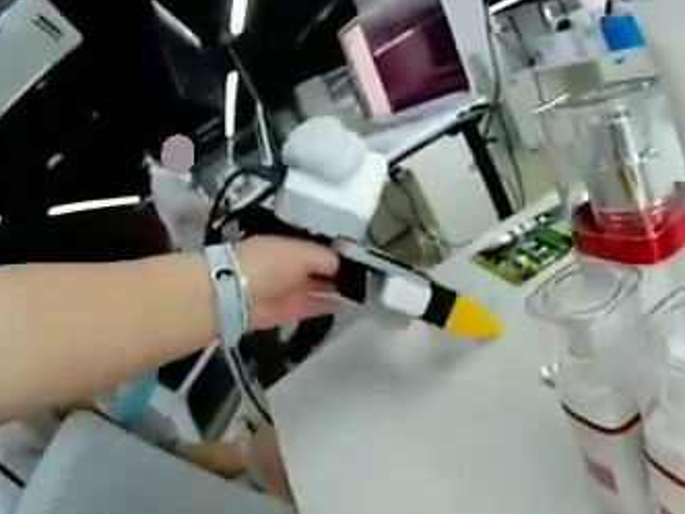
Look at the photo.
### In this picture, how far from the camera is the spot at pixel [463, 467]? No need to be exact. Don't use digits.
Twenty-two centimetres.

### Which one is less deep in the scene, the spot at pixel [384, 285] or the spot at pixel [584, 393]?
The spot at pixel [584, 393].

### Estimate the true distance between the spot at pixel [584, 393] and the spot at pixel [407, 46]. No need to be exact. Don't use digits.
Seventy-one centimetres.

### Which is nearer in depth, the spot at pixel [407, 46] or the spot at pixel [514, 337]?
The spot at pixel [514, 337].

